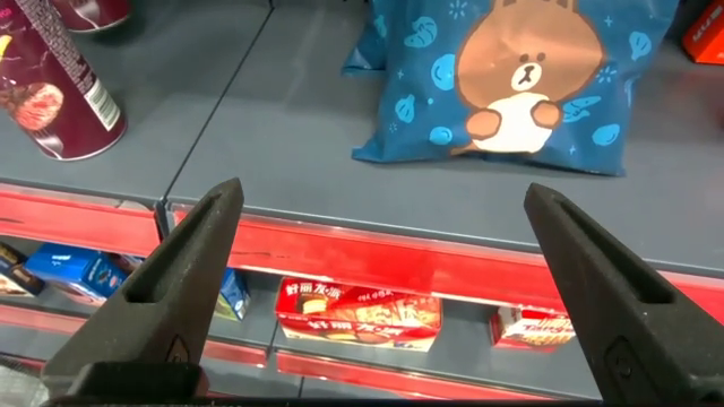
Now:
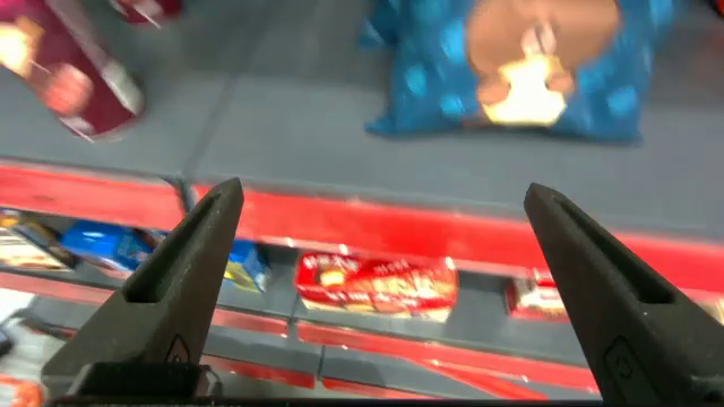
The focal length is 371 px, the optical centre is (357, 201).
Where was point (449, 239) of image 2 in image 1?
[434, 267]
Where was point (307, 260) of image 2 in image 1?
[289, 287]
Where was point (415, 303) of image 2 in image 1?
[399, 333]
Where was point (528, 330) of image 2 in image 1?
[512, 361]
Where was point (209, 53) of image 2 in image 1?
[195, 75]
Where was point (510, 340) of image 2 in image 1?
[495, 372]
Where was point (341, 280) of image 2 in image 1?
[323, 308]
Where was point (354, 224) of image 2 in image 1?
[339, 253]
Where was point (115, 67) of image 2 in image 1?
[95, 84]
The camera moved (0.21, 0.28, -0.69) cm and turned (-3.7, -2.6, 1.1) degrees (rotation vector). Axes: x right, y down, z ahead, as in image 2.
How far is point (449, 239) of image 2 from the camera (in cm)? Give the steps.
In image 1: (434, 267)
Lens distortion: small
Without the rotation = (434, 267) rotated by (3.7, 2.6, -1.1) degrees = (452, 241)
Shift in x = 452 − 449 = 3 px, too small to triangulate
Estimated depth ≈ 26.4 cm
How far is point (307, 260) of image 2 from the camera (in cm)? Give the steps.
In image 1: (289, 287)
Lens distortion: small
Without the rotation = (289, 287) rotated by (3.7, 2.6, -1.1) degrees = (308, 263)
Shift in y = 263 − 260 = 3 px, too small to triangulate
Estimated depth ≈ 56.4 cm
